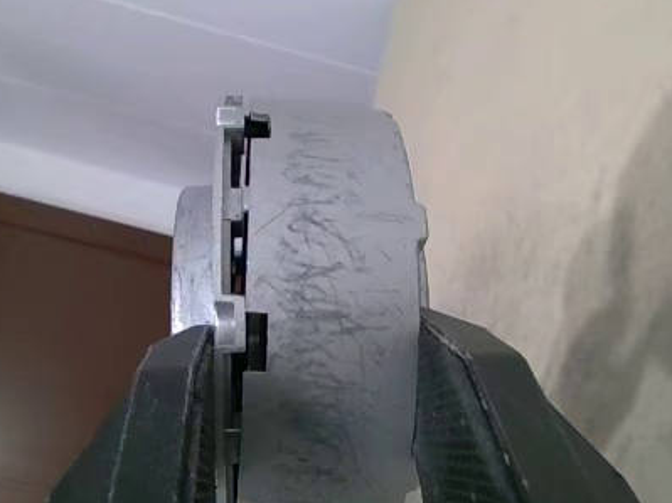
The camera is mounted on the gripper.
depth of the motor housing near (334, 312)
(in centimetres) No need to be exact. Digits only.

9

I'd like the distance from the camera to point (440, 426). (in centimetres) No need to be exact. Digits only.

8

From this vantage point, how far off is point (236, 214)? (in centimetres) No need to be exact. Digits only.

10

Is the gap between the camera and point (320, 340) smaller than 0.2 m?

yes

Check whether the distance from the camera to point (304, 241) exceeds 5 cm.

yes

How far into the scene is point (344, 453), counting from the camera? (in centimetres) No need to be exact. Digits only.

10

